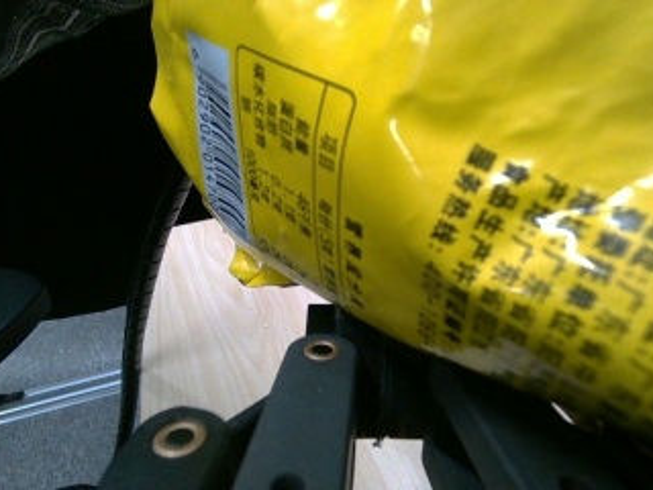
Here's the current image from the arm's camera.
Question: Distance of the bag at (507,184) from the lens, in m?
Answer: Roughly 0.051 m.

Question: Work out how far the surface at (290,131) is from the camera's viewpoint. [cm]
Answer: Roughly 6.4 cm.

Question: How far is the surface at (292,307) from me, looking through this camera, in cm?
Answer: Roughly 31.2 cm.

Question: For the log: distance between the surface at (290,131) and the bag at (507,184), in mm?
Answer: Roughly 30 mm.

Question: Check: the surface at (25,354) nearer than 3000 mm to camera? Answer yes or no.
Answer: Yes.

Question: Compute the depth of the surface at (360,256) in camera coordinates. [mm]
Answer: Roughly 66 mm.

